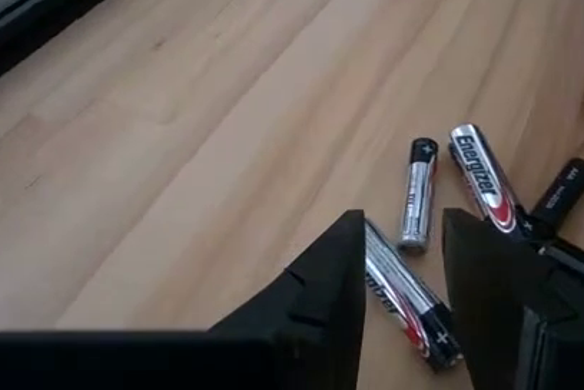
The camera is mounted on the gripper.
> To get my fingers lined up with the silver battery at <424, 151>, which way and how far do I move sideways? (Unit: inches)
0.6in right.
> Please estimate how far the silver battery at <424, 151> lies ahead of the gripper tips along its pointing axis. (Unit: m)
About 0.060m.
